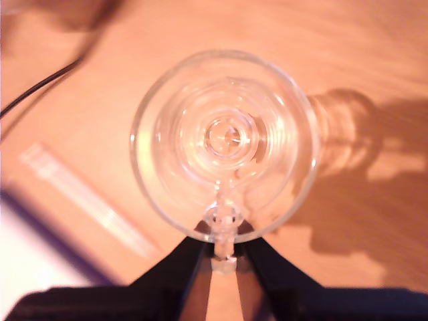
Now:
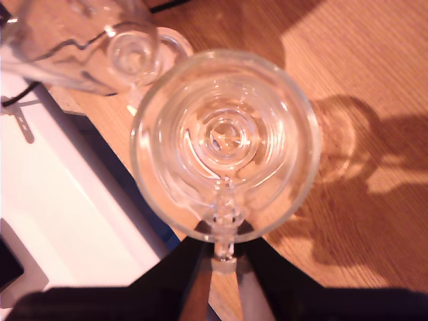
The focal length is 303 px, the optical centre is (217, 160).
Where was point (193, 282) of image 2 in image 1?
on the gripper
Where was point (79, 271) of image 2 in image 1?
out of view
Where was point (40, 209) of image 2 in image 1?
out of view
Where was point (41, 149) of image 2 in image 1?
out of view
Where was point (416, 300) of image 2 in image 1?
on the gripper
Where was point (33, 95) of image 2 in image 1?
out of view
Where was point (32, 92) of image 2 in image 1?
out of view
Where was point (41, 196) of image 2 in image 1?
out of view
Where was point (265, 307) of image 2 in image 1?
on the gripper
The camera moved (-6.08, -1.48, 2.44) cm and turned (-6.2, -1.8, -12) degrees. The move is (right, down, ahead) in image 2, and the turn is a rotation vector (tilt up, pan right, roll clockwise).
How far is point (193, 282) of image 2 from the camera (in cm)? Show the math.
In image 1: it moves with the camera, so can't triangulate
Depth by eye ≈ 8.5 cm
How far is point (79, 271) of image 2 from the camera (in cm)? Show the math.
In image 1: out of view, so can't triangulate
Depth by eye ≈ 29.1 cm
